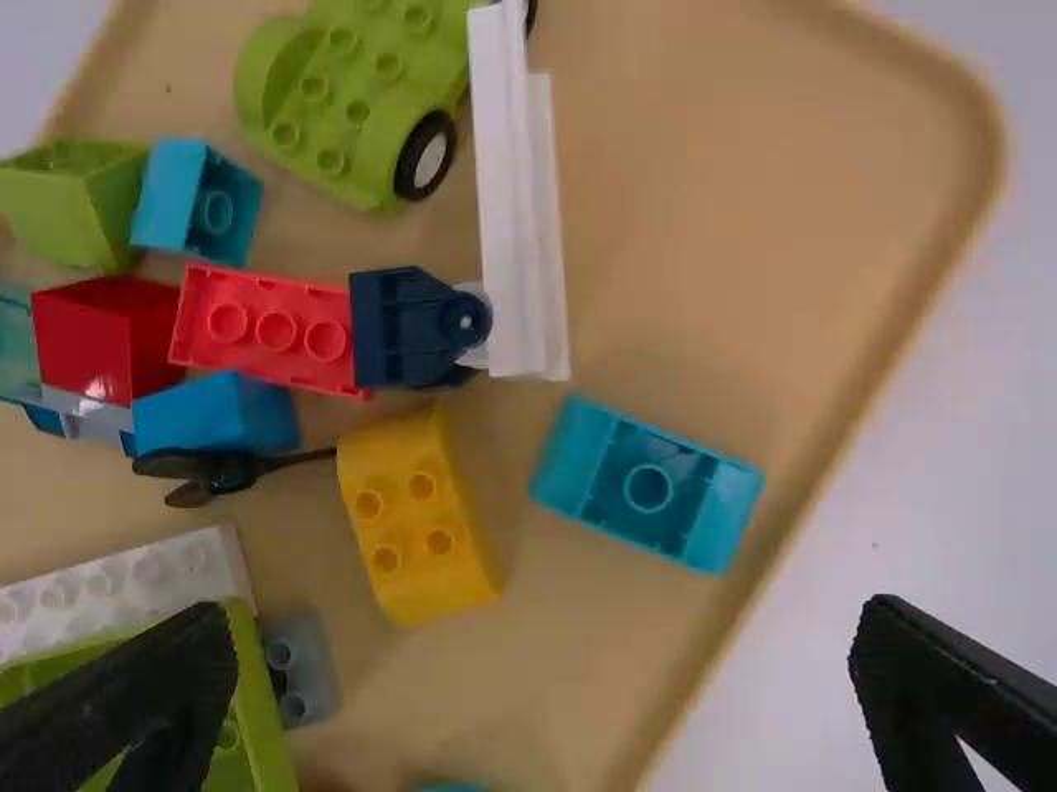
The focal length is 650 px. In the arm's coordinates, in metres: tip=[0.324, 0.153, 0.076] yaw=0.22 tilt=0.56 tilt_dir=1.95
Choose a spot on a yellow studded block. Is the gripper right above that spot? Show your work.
Yellow studded block: pixel (431, 570)
Going straight down, the gripper lands at: (578, 546)
Error right in the image ≈ -0.040 m
Error up in the image ≈ -0.004 m
Image right, in the arm's axes = (cos(yaw), sin(yaw)) = (cos(0.22), sin(0.22)) = (0.976, 0.218)
Image up, in the arm's axes = (-sin(yaw), cos(yaw)) = (-0.218, 0.976)
Move = error right × image right + error up × image up = -0.040 × (0.976, 0.218) + (-0.004) × (-0.218, 0.976) = (-0.038, -0.013) m
New position = tip + move = (0.324, 0.153) + (-0.038, -0.013) = (0.286, 0.140) m
Distance to move = √((-0.038)² + (-0.013)²) = 0.040 m
Lined up (within 0.02 m)? 0.040 ≥ 0.02, so no
